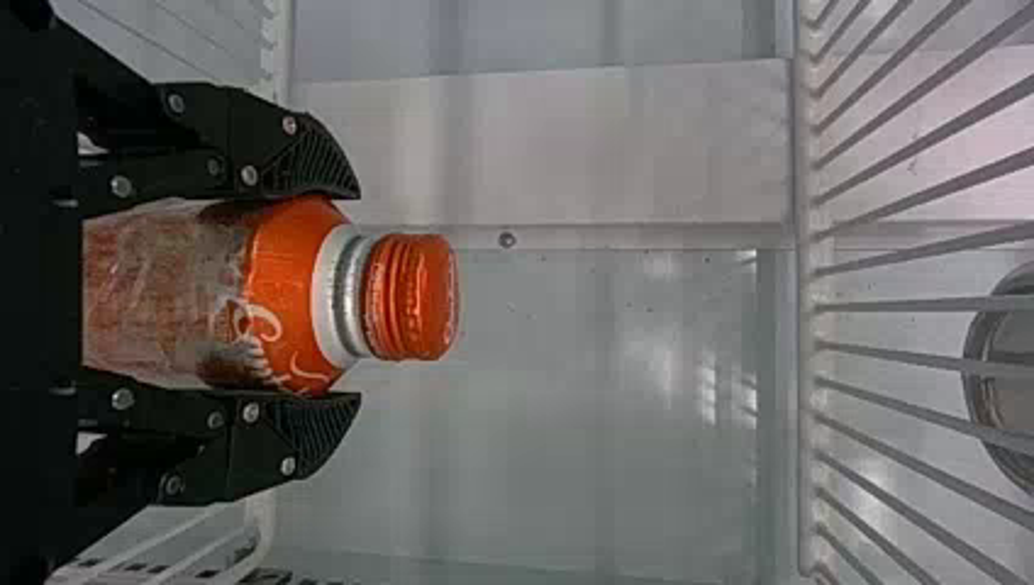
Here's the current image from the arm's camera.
Q: Is the cap at (410, 286) narrow enough for gripper fingers that max out at 5cm? (Y/N)
A: Y
Q: From the viewpoint of the camera, is the bottle to the right or left of the cap at (410, 286)?
A: left
